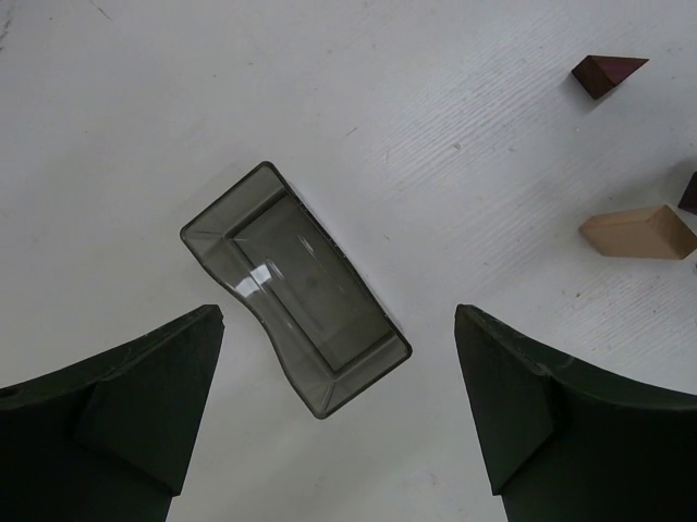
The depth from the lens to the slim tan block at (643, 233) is 9.7in.
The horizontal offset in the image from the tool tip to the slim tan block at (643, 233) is 7.0in to the right.
